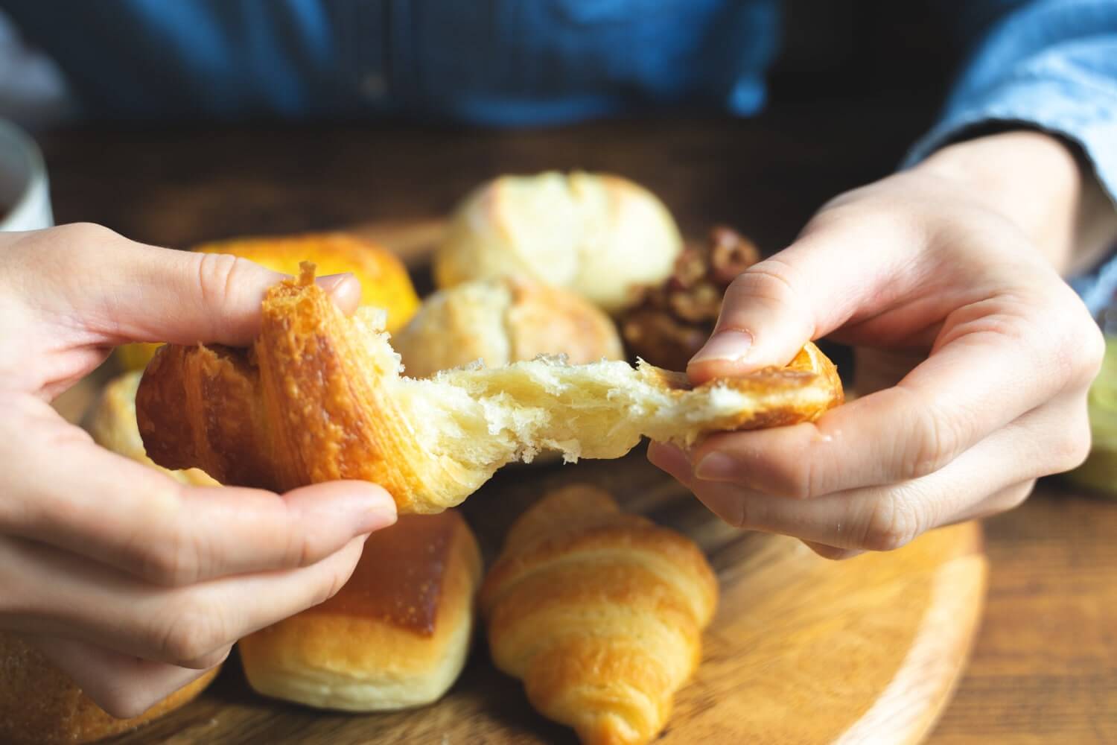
nearer the camera, the baked pastry at x=427, y=421 or the round bread roll at x=562, y=235: baked pastry
the round bread roll at x=562, y=235 overall length (inches): 3.2
object length the baked pastry at x=427, y=421 (inches): 5.3
